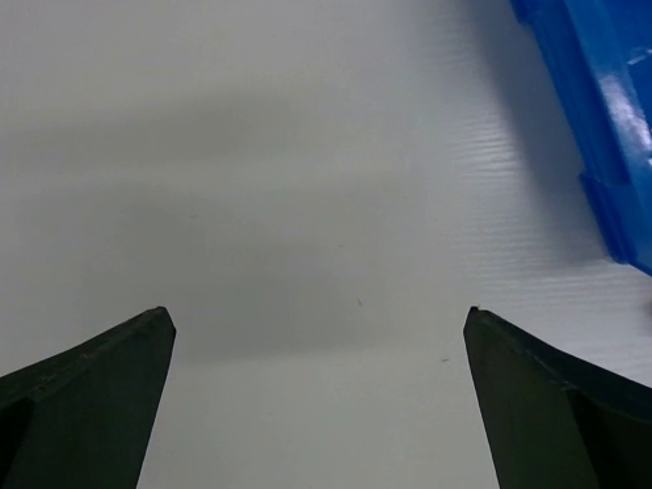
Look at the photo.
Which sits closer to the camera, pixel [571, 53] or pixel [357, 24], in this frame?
It's pixel [571, 53].
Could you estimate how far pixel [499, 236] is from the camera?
Depth: 27.3 cm.
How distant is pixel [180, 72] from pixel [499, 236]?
Roughly 19.2 cm.
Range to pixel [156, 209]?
Somewhere near 29.4 cm.
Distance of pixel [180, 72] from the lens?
27.8 cm.
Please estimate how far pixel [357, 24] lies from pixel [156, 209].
Somewhere around 14.8 cm.
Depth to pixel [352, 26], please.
Close to 26.3 cm.
